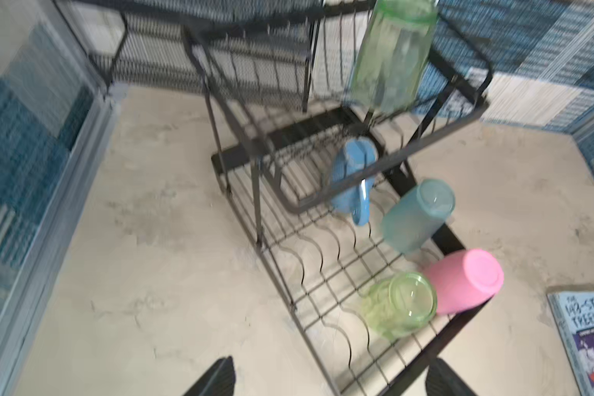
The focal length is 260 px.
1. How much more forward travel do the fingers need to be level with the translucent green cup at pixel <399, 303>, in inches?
7.2in from the fingertips.
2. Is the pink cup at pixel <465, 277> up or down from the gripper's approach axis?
Move down.
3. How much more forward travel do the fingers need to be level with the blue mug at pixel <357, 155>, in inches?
12.4in from the fingertips.
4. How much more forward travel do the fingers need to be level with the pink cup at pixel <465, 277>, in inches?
8.4in from the fingertips.
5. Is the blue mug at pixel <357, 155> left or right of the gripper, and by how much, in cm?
Close to 3.8cm right.
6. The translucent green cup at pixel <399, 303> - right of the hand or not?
Yes
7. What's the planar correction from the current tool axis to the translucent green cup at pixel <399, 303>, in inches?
Move 3.3in right and 5.4in down.
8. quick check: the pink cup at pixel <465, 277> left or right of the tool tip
I'd say right.
